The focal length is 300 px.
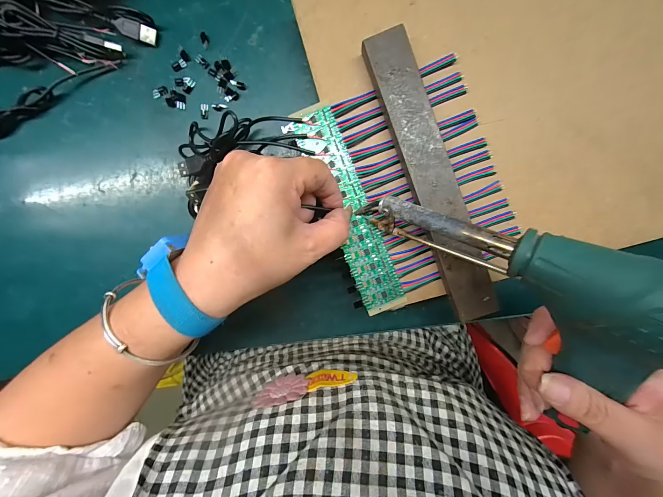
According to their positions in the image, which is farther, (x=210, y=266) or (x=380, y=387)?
(x=380, y=387)

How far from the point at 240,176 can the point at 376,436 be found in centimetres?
16.6

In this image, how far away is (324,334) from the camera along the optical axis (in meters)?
0.283

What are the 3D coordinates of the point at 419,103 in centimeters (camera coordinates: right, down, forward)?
(6.1, -10.0, 20.9)

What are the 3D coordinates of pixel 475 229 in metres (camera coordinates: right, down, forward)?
(0.082, -0.011, 0.172)

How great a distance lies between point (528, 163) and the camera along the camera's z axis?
0.741ft

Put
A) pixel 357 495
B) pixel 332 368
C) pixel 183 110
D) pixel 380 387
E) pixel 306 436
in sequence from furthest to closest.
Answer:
pixel 183 110
pixel 332 368
pixel 380 387
pixel 306 436
pixel 357 495

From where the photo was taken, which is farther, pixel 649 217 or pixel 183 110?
pixel 183 110

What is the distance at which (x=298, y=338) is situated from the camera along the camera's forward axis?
0.284 meters

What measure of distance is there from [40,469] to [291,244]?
0.698 ft

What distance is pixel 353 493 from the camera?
0.510 ft

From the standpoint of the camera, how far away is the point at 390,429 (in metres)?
0.177

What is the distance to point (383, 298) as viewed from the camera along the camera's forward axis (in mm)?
236

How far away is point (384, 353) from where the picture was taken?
0.292 metres

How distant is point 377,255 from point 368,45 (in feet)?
0.488

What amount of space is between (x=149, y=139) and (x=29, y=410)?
222 mm

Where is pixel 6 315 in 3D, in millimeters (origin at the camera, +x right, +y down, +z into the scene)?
(-323, 66, 299)

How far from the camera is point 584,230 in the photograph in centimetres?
22.4

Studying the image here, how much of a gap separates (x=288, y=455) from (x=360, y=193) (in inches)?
7.00

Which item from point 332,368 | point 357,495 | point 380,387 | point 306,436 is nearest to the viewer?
point 357,495

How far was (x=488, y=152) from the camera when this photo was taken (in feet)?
0.736

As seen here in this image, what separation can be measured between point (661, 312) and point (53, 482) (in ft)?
1.101

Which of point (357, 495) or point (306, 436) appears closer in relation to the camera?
point (357, 495)
